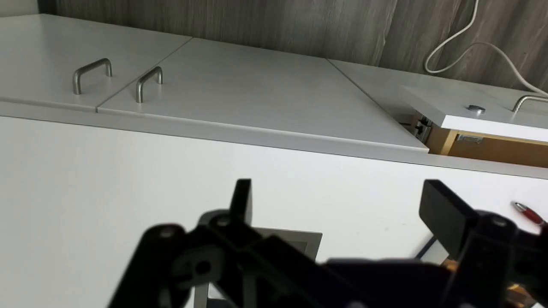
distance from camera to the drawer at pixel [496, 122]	44.3 cm.
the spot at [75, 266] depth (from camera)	41.8 cm.
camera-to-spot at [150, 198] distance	38.3 cm.
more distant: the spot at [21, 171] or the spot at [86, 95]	The spot at [86, 95].
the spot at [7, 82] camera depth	40.7 cm.
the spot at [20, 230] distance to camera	38.8 cm.
